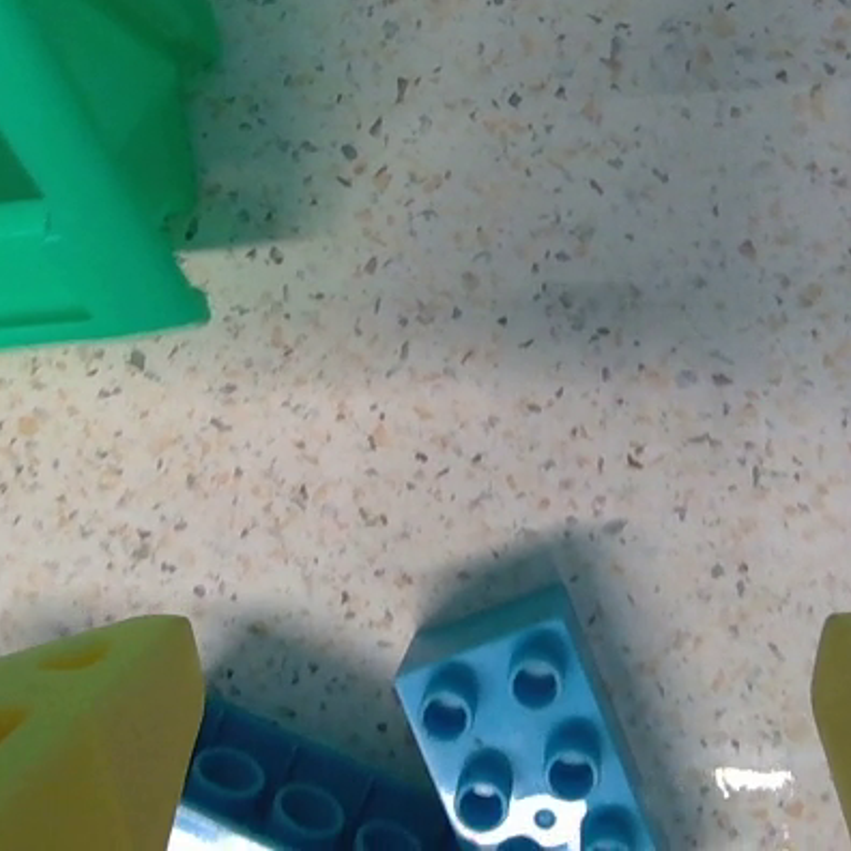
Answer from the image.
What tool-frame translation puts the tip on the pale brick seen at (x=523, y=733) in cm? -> right 0.4 cm, down 4.9 cm, forward 2.9 cm
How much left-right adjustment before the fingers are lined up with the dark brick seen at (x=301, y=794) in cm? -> left 3.6 cm
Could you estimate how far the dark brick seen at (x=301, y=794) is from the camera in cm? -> about 15.2 cm
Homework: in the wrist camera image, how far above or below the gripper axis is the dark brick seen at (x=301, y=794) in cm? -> down 6.9 cm
